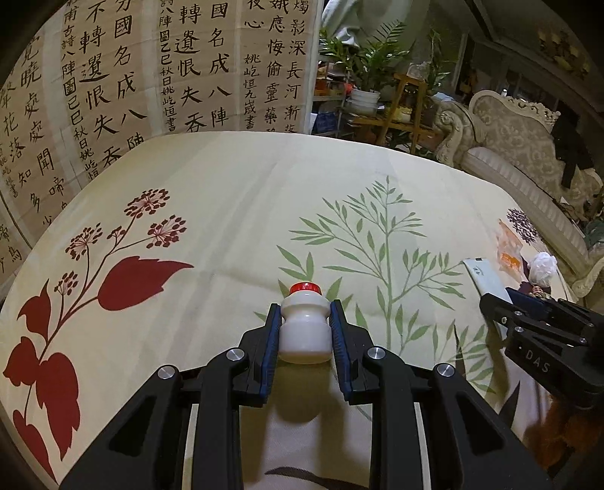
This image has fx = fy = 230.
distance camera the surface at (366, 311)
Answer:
14.9 centimeters
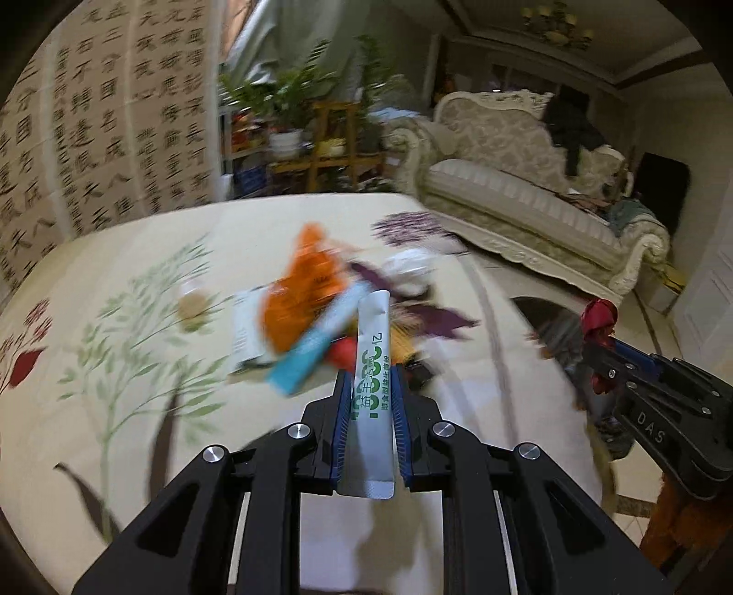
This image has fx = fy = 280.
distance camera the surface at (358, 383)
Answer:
12.1 centimeters
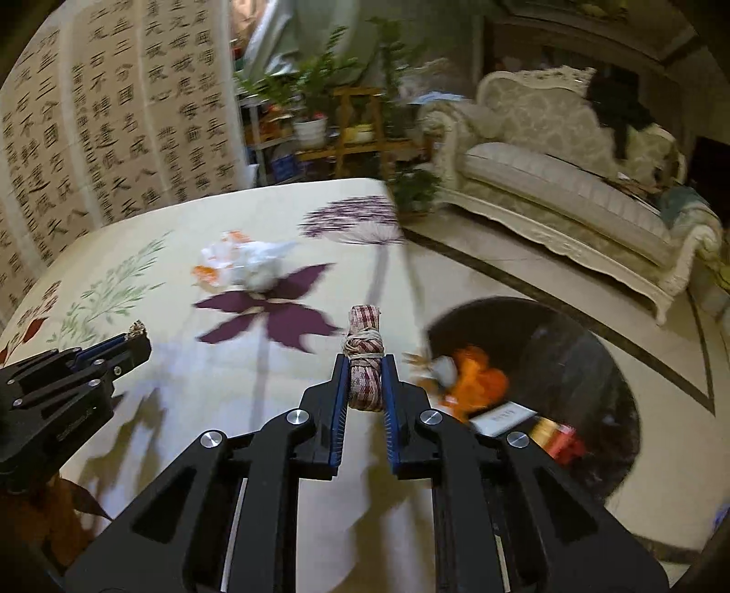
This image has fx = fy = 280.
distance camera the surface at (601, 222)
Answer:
96.2 centimeters
